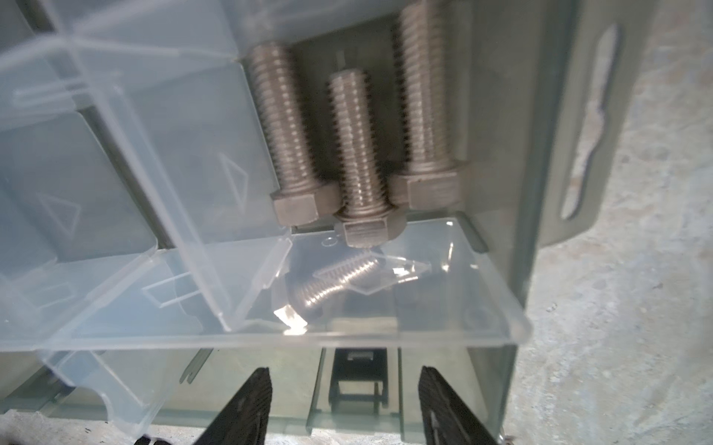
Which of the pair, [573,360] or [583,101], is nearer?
[583,101]

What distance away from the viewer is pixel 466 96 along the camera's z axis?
0.082m

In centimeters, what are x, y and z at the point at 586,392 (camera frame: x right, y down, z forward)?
(13.8, 8.1, 14.1)

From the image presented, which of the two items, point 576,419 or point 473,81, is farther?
point 576,419

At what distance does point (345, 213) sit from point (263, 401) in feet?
0.210

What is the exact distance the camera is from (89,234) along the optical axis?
12.6 centimetres

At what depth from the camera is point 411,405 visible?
4.17 inches

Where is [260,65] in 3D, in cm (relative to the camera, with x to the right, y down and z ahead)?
(-2.5, -4.8, 7.4)

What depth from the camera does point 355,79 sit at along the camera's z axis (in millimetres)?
73

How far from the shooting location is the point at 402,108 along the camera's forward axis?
75 mm

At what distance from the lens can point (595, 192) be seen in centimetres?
9.1

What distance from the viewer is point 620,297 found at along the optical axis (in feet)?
0.359

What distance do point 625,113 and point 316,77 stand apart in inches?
3.89

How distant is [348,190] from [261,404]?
0.228 ft

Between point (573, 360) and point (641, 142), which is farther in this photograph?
point (573, 360)

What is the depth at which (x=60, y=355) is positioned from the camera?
0.336 ft

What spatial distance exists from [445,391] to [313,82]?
4.03 inches
